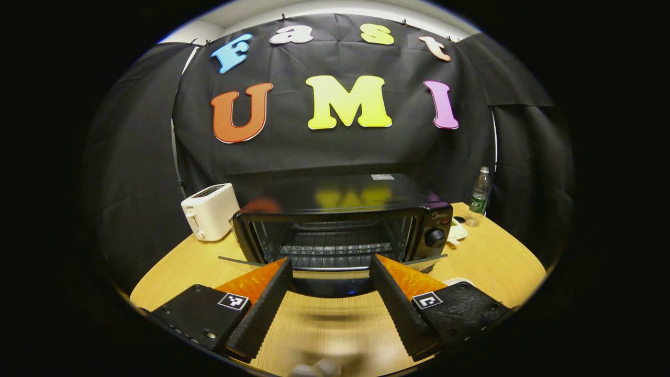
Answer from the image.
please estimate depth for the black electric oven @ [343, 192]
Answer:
272 mm
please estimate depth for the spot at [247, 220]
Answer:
215 mm
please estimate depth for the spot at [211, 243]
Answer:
390 mm
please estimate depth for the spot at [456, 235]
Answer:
339 mm
